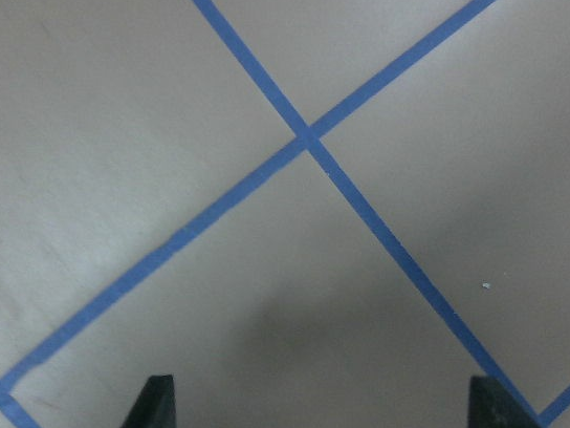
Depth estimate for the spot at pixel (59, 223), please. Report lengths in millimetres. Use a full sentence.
The spot at pixel (59, 223) has a depth from the camera of 289 millimetres.
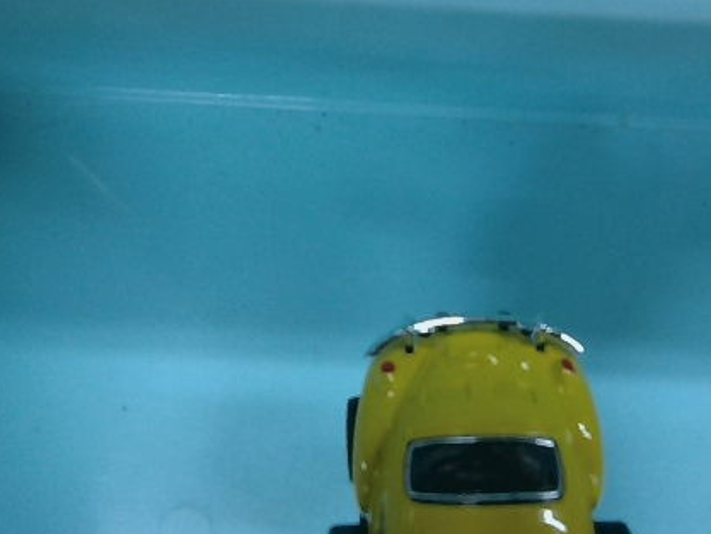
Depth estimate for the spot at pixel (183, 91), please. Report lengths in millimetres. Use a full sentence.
The spot at pixel (183, 91) has a depth from the camera of 193 millimetres.
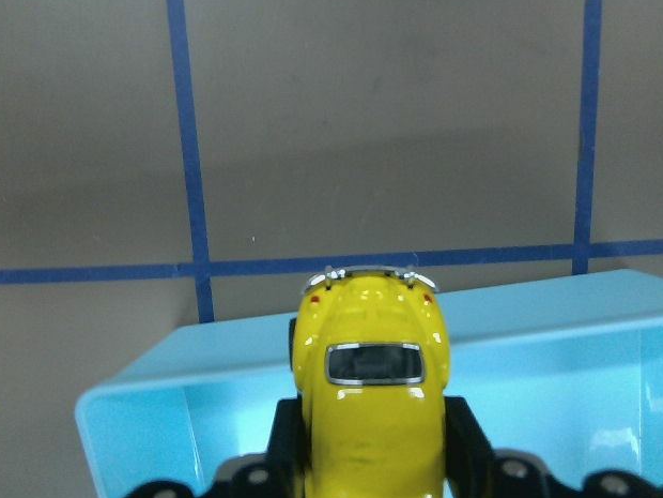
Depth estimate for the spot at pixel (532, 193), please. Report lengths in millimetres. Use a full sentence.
The spot at pixel (532, 193) has a depth from the camera of 304 millimetres.
